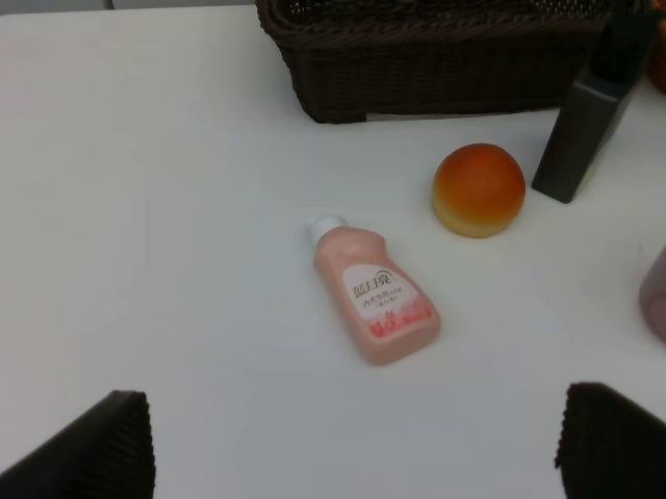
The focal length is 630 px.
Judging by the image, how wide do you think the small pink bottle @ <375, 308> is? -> approximately 50 mm
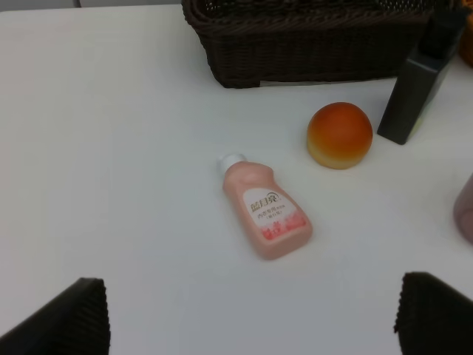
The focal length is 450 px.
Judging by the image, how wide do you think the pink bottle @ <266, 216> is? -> approximately 50 mm
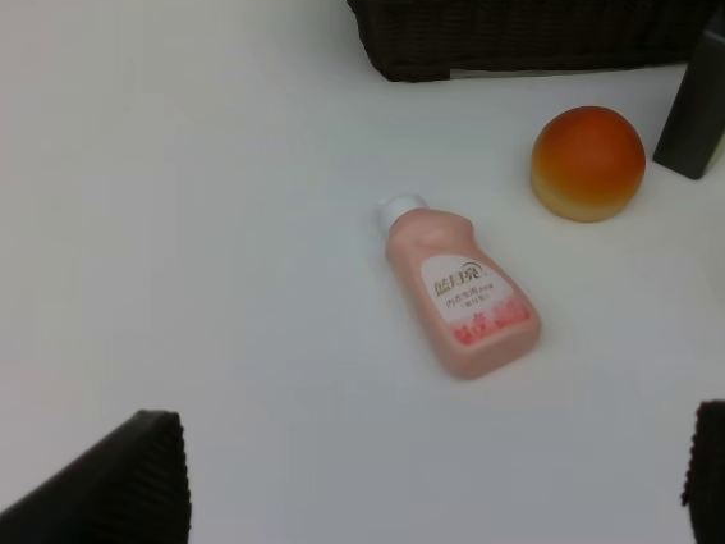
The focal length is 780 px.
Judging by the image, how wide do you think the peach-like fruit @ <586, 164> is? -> approximately 66 mm
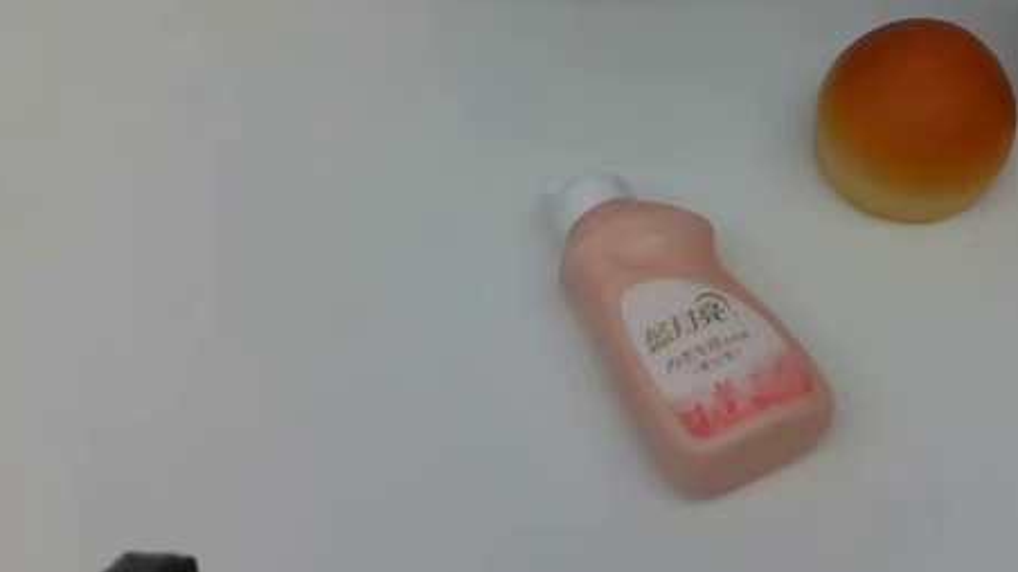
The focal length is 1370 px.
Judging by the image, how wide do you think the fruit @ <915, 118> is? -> approximately 66 mm
